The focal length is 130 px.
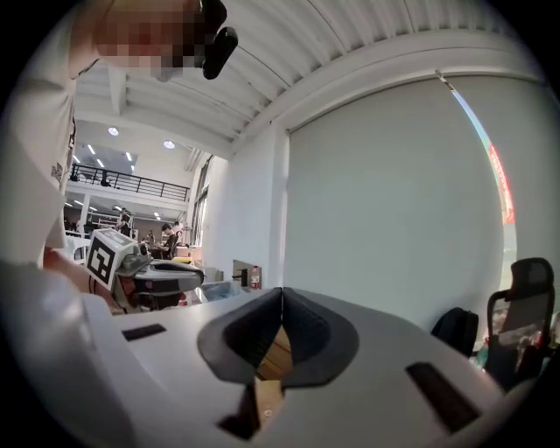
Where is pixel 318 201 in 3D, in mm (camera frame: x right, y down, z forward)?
(317, -196, 1144)

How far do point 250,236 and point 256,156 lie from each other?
1034 mm

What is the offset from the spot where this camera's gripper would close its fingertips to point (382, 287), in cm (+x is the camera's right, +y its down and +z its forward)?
(68.1, 37.5, 60.7)

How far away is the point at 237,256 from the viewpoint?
1.570 m

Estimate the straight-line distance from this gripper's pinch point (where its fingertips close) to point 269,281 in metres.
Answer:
1.147

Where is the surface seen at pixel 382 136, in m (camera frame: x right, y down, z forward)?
(0.796, -0.696, 0.784)

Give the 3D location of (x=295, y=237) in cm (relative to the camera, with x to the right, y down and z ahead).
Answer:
(12.5, 13.4, 126.5)

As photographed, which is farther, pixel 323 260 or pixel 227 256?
pixel 227 256

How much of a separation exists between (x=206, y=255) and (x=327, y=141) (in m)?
2.852

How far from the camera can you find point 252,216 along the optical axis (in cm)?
144.5

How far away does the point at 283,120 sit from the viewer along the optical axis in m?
1.384

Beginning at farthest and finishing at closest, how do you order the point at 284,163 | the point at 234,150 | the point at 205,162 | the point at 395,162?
the point at 205,162, the point at 234,150, the point at 284,163, the point at 395,162

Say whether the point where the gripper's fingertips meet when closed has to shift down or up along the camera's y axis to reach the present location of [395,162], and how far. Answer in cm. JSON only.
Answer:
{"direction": "up", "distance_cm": 49.4}

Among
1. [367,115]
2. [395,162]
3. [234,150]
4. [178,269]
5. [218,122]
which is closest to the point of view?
[178,269]

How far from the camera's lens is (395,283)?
66.1 centimetres

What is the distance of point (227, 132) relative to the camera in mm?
1849

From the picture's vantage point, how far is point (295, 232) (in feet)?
4.175

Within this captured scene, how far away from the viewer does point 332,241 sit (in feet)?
3.331

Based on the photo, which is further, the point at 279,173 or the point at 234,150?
the point at 234,150

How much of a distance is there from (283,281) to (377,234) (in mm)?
946

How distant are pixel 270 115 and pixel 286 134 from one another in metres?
0.334

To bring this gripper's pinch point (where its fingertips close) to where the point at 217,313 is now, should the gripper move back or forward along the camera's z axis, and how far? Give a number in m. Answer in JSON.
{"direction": "back", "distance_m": 0.049}

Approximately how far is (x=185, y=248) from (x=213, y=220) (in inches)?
50.30

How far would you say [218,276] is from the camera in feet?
6.095

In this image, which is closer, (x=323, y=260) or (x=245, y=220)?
(x=323, y=260)

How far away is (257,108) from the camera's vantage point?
1469mm

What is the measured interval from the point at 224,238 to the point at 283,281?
115.5 cm
